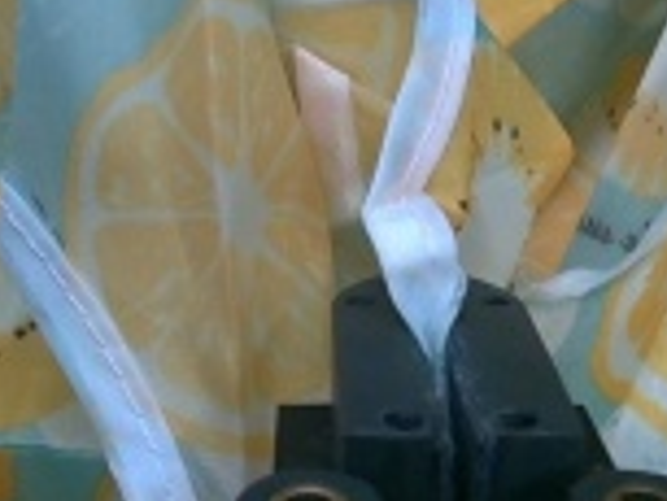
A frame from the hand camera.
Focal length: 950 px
<question>Report the depth value at point (45, 294).
A) 0.10m
B) 0.07m
C) 0.16m</question>
<answer>A</answer>
<question>What depth would a depth sensor at the camera report for point (503, 71)?
A) 0.07m
B) 0.13m</question>
<answer>B</answer>
<question>depth from camera for point (403, 446)
A) 0.03m
B) 0.12m
C) 0.05m
D) 0.08m</question>
<answer>D</answer>
<question>How far does the camera sit from point (359, 250)?
A) 0.12m
B) 0.06m</question>
<answer>A</answer>
<question>Could you estimate how far point (263, 37) is from the camera?
A) 0.25m
B) 0.11m
C) 0.05m
D) 0.53m</question>
<answer>B</answer>
<question>Depth of point (89, 202) from the viewer?
A) 0.16m
B) 0.11m</question>
<answer>B</answer>
<question>What is the depth value of point (98, 19)?
A) 0.07m
B) 0.11m</question>
<answer>B</answer>
